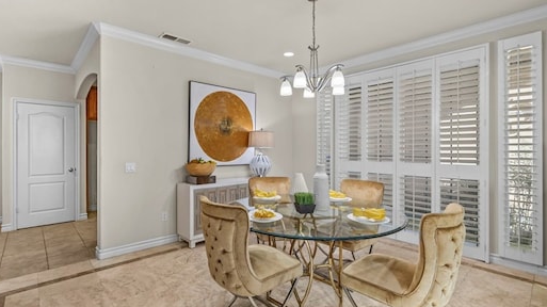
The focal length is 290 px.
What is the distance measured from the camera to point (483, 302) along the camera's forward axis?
2511 millimetres

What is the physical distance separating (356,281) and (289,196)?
49.3 inches

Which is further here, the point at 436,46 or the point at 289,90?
the point at 436,46

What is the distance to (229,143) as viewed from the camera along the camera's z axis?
14.4 ft

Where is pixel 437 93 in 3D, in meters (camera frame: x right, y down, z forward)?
(1.96, -0.73, 3.63)

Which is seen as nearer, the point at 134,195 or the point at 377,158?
the point at 134,195

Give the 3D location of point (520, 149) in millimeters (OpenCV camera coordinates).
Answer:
(2489, -41, 3111)

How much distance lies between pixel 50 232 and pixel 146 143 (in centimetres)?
226

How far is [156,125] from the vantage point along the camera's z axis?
3614 millimetres

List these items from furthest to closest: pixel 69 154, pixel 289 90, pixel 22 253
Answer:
pixel 69 154 > pixel 22 253 > pixel 289 90

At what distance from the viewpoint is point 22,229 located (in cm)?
430

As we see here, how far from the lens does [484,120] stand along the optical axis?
3.30 m

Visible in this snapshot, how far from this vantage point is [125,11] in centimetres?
277

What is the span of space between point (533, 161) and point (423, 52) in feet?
5.51

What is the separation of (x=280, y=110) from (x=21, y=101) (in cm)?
413

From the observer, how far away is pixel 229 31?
332cm

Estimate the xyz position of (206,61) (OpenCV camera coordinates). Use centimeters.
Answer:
(-97, -132, 411)

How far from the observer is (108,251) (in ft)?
10.6

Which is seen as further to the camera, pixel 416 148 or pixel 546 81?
pixel 416 148

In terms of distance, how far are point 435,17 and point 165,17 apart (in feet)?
9.15

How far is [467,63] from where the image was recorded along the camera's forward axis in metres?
3.43

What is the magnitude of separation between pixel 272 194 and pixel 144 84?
2122 millimetres

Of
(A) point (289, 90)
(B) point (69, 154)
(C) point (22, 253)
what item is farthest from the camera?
(B) point (69, 154)
